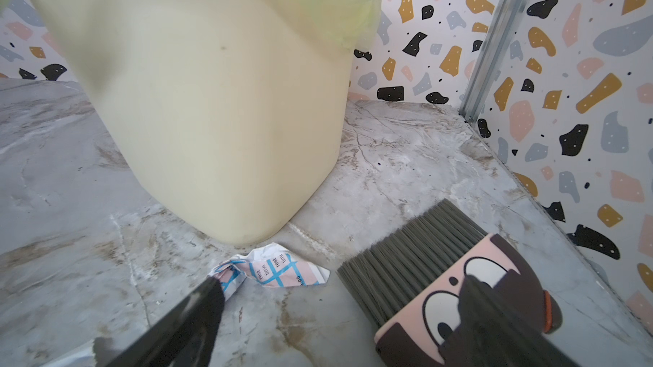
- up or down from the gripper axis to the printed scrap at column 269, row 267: down
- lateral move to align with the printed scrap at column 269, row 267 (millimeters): 57 left
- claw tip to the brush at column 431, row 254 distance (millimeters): 155
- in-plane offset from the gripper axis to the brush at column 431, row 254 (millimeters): 84 right, 90 down
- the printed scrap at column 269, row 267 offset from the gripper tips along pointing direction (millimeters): 78
